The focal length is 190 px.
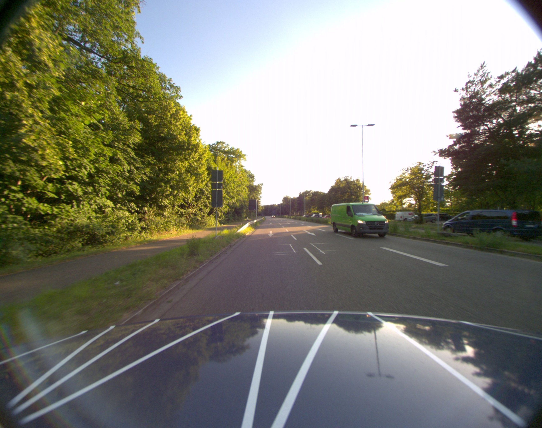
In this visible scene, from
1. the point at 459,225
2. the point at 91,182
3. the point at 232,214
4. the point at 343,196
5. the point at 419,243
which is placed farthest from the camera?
the point at 343,196

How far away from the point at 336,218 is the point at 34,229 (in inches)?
648

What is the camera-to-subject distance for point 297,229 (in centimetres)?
2103

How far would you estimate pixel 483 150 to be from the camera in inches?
544

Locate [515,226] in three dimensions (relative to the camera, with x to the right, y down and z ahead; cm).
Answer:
(1375, 57, 1074)

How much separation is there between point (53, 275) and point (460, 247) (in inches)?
557

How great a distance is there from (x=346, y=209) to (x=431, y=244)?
5.88 metres

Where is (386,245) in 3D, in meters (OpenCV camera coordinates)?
(5.79, 1.49, 9.60)

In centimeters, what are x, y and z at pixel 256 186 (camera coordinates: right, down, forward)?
(-534, -1023, 6556)

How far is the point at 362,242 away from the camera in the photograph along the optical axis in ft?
36.1

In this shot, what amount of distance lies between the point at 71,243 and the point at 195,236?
7008mm

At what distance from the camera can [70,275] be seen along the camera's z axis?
16.9ft

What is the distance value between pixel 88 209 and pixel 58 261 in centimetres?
279

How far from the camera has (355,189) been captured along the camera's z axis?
170ft

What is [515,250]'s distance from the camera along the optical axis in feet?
22.3

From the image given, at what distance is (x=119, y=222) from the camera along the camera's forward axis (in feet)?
31.8

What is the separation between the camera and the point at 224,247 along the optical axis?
8989mm

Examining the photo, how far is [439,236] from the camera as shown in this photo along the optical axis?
9.71 metres

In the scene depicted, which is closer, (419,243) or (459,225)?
(419,243)

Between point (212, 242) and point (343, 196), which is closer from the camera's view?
point (212, 242)

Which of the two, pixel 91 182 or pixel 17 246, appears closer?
pixel 17 246

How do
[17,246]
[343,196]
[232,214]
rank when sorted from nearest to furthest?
[17,246] < [232,214] < [343,196]

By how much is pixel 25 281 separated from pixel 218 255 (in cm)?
498
